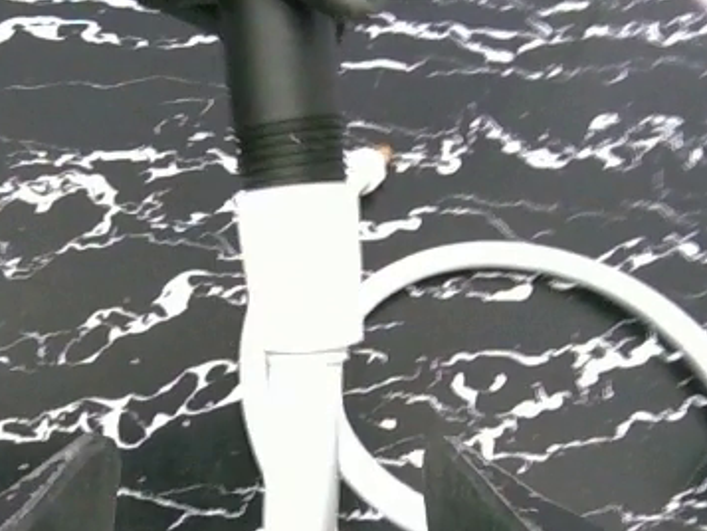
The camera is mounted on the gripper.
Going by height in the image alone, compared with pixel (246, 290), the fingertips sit lower.
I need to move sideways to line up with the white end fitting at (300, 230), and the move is 0.7 cm to the right.
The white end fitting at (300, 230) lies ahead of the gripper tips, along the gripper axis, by 1.9 cm.
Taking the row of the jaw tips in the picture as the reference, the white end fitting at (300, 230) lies above it.
